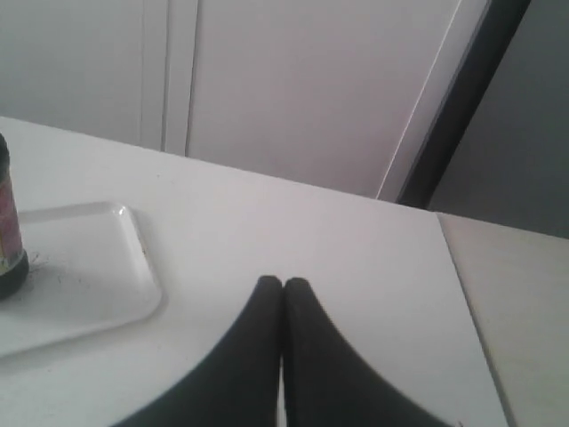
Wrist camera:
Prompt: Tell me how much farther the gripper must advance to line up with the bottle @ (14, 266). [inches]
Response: ~11.1 in

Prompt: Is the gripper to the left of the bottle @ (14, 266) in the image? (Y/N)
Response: N

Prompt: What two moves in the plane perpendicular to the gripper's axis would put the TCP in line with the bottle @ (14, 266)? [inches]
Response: 10.2 in left / 5.7 in down

